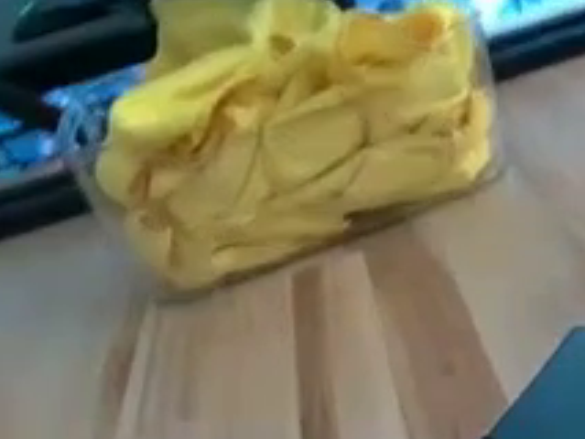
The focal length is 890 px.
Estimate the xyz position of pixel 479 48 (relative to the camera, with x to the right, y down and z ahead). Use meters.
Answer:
(0.110, -0.103, 0.524)

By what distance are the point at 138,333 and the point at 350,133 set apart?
165 mm

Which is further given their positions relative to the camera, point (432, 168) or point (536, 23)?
point (536, 23)

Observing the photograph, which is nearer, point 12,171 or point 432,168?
point 432,168

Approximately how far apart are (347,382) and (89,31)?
84.3 centimetres

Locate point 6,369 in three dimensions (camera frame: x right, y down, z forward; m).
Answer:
(-0.155, 0.085, 0.565)

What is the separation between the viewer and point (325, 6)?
533 mm

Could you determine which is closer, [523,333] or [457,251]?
[523,333]

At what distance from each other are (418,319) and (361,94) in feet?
0.441

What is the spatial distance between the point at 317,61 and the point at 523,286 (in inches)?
6.59

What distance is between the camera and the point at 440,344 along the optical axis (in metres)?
0.423

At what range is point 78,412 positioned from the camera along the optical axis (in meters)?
0.490

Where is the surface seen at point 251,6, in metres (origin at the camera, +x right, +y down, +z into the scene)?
(-0.021, -0.122, 0.534)

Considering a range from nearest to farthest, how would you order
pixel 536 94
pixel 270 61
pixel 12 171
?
pixel 270 61
pixel 536 94
pixel 12 171

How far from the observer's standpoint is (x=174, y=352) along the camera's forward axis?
510 mm

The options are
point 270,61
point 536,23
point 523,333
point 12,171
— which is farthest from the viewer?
point 12,171

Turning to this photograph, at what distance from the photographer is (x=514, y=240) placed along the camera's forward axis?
487 millimetres

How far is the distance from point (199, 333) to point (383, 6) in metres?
0.223

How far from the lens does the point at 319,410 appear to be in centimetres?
41.3

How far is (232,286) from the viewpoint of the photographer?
1.831 feet

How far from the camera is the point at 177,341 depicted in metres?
0.522

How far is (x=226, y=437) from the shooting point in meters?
0.421

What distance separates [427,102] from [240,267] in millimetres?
148
